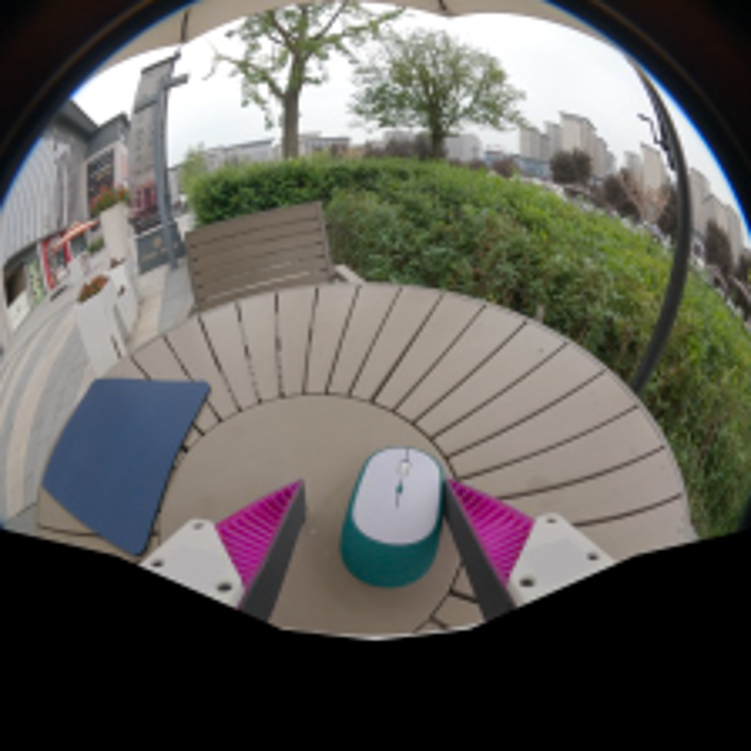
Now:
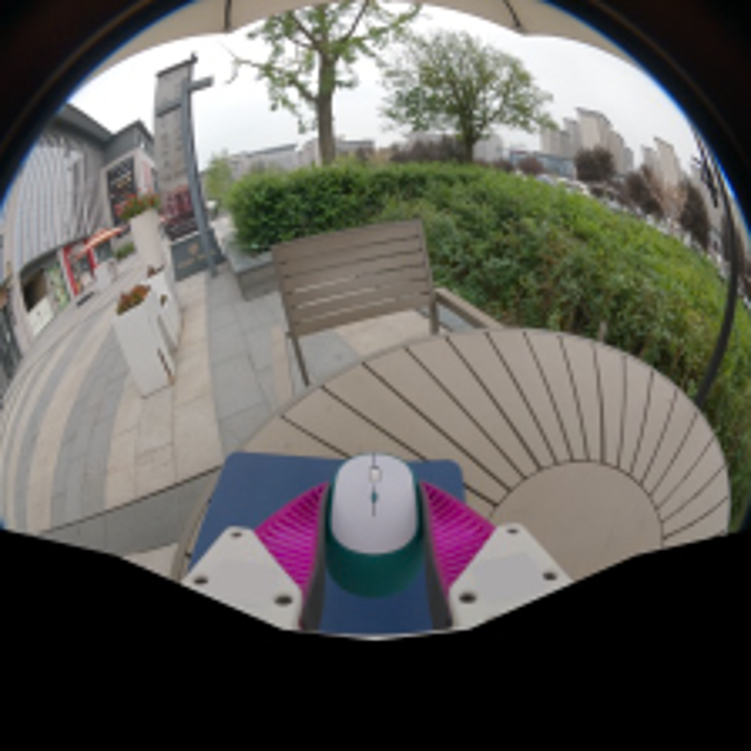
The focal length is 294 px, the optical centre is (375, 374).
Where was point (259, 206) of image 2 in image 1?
[215, 199]
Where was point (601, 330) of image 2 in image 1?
[538, 313]
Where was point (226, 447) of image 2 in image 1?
hidden
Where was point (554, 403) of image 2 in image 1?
[348, 340]
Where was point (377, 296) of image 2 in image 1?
[276, 274]
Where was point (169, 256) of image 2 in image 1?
[134, 249]
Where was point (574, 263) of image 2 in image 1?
[512, 247]
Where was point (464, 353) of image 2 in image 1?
[286, 303]
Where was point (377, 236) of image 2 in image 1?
[279, 218]
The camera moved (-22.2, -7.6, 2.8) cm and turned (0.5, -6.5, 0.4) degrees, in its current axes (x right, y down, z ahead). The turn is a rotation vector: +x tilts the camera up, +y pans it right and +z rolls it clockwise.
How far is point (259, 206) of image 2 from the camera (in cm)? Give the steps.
In image 1: (215, 199)
Lens distortion: too large to triangulate
Depth ~ 244.4 cm
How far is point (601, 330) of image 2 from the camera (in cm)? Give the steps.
In image 1: (538, 313)
Lens distortion: too large to triangulate
Depth ~ 124.1 cm
